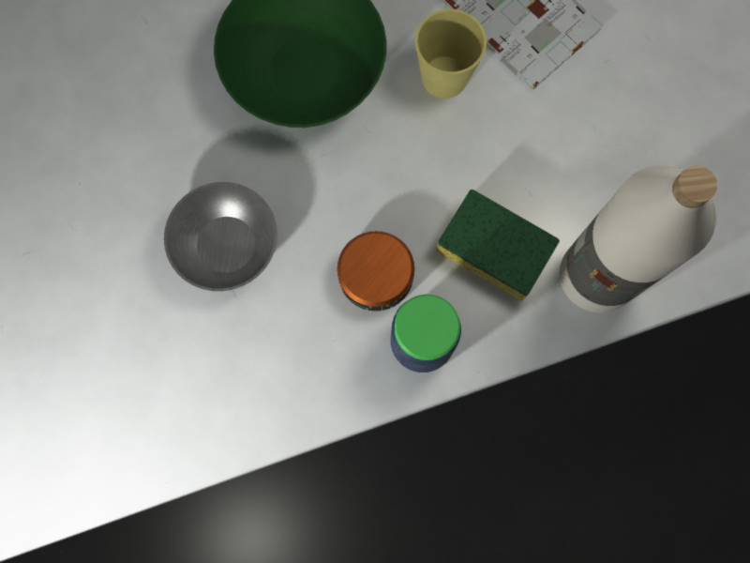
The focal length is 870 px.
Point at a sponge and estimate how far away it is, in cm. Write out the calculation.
Pixel: (497, 245)
Edges: (453, 218), (541, 270)
Span in the image = √((541 − 453)² + (270 − 218)²) = 102 px
Actual span ≈ 11.1 cm
Distance = focal length × actual span / span in the image = 870 × 11.1 / 102 = 94.7 cm
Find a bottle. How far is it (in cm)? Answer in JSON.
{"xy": [640, 236], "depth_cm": 73.2}
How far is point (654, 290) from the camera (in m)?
0.97
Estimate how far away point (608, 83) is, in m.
1.03
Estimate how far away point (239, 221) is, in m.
0.99
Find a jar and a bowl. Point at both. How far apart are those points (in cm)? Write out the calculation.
Jar: pixel (425, 333), depth ≈ 86.2 cm
Bowl: pixel (220, 236), depth ≈ 98.4 cm
Offset across the image ≈ 24.7 cm
Depth offset = 98.4 − 86.2 = 12.2 cm
Total distance = √(offset across the image² + depth offset²) = √(24.7² + 12.2²) = 27.5 cm
